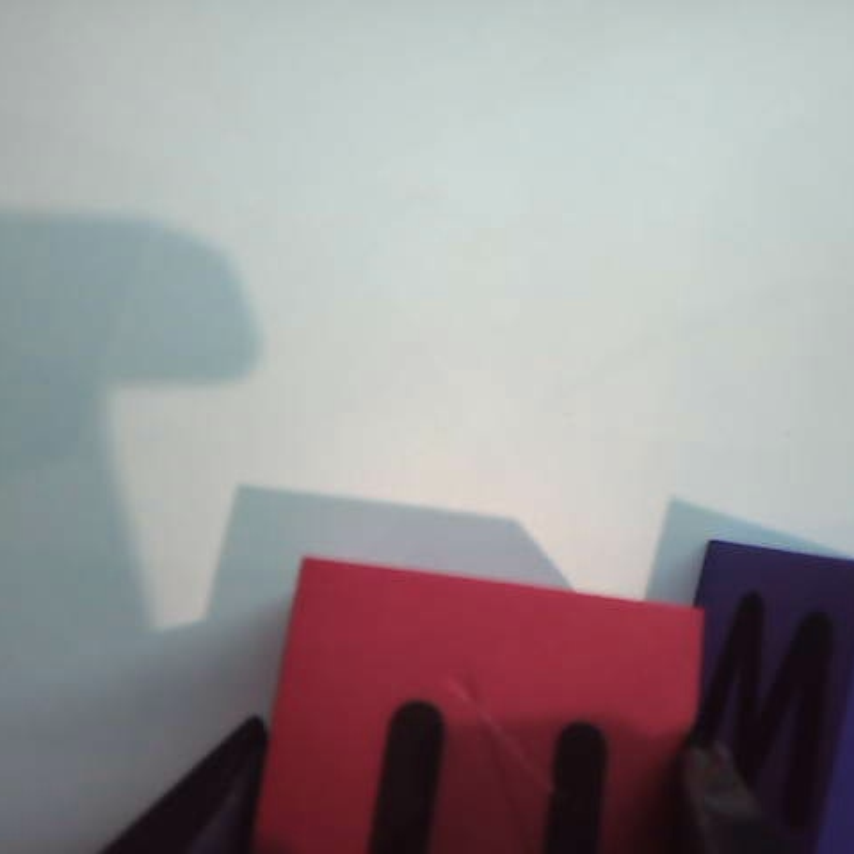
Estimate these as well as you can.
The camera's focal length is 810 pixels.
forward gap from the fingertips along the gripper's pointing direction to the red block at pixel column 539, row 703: 0.008 meters
